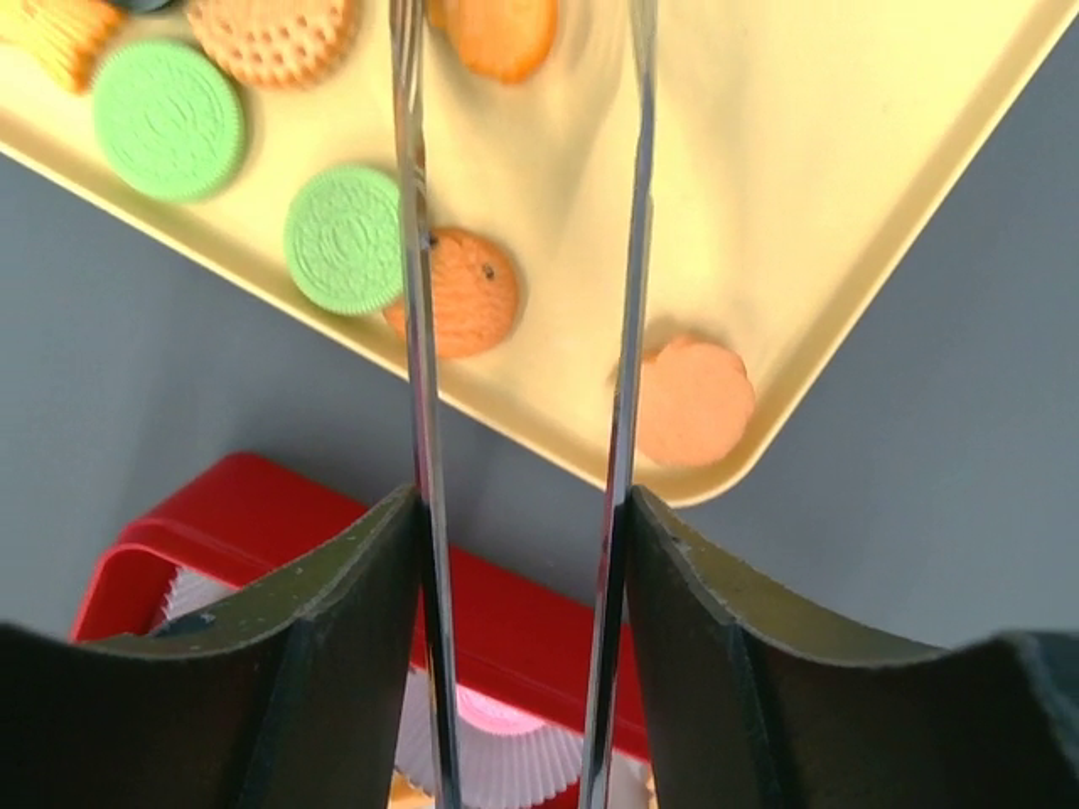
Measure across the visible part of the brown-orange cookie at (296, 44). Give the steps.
Actual size: about 4.1 cm
Opposite edges: (201, 44), (349, 44)
Size in pixels = 349 - 201 = 148 px
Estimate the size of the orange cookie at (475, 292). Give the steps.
Actual size: about 3.6 cm
Opposite edges: (475, 236), (475, 353)
Size in pixels = 353 - 236 = 117 px
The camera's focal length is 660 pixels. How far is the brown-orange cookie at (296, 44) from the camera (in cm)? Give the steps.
Depth = focal length * actual size / size in pixels = 660 * 4.1 / 148 = 18.3 cm
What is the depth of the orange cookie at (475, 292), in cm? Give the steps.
Depth = focal length * actual size / size in pixels = 660 * 3.6 / 117 = 20.3 cm
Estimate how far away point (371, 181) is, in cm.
19.3
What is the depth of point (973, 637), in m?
0.247
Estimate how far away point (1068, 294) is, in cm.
21.2
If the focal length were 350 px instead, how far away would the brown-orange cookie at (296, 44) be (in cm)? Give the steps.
Depth = focal length * actual size / size in pixels = 350 * 4.1 / 148 = 9.7 cm
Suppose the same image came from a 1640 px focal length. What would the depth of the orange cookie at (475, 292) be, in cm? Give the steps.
Depth = focal length * actual size / size in pixels = 1640 * 3.6 / 117 = 50.5 cm
